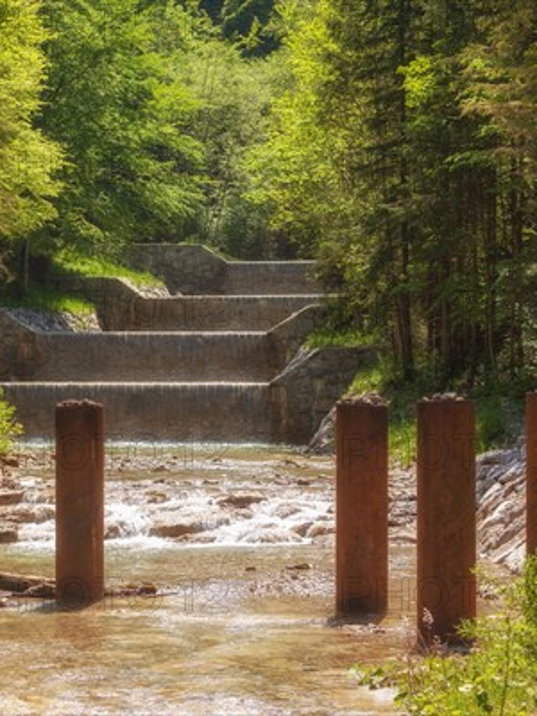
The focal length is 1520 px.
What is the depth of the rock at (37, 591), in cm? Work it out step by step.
Endpoints: (23, 591), (55, 592)
Real size ≈ 24.1 cm
Apparent size = √((55 - 23)² + (592 - 591)²) = 32 px
Distance from the camera = focal length · real size / apparent size = 1520 · 24.1 / 32 = 1144.8 cm
